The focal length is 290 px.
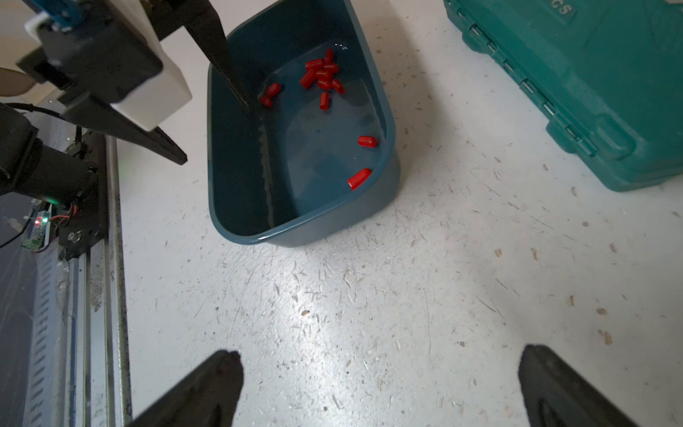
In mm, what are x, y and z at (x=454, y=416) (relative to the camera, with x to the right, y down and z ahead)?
(76, 125, 192)

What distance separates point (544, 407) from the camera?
79mm

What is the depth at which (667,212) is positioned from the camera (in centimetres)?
17.0

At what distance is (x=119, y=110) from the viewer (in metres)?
0.159

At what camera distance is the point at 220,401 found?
8.8cm

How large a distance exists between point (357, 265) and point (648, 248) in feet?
0.665

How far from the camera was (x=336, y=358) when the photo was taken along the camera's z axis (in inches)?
9.31

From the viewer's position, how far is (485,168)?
0.750 ft

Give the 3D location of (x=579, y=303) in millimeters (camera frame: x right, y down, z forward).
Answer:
(157, 55, 178)

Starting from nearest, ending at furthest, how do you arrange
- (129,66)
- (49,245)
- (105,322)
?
(129,66) < (105,322) < (49,245)

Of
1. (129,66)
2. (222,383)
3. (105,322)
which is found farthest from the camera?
(105,322)

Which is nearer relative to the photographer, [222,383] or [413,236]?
[222,383]

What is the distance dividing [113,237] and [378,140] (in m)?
0.351

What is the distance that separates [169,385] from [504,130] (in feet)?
1.210

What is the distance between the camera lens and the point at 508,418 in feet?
0.587

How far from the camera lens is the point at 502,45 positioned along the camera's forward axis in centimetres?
21.8

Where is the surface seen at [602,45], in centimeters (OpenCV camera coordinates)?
(16.9, -10.1, 16.7)

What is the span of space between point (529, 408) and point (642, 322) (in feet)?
0.485

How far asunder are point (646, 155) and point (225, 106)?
1.110 ft

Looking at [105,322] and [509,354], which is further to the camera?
[105,322]

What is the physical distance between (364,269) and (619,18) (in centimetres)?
24.3

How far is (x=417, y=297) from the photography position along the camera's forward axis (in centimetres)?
22.3

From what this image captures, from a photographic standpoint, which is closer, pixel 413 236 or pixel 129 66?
pixel 129 66
